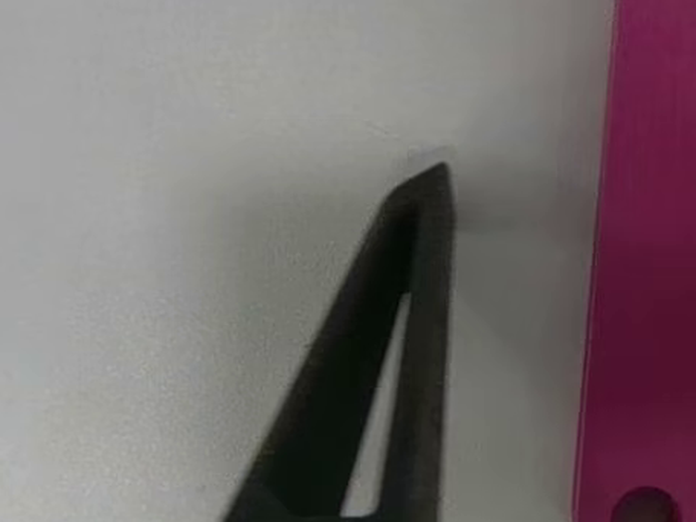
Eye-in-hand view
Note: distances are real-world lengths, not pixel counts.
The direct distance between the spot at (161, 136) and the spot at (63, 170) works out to 14 millimetres.
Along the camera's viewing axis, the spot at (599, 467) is 121 millimetres out.
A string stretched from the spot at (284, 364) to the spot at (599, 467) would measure 45 millimetres.
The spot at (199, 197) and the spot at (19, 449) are 43 millimetres apart.
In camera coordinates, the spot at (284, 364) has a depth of 138 millimetres.
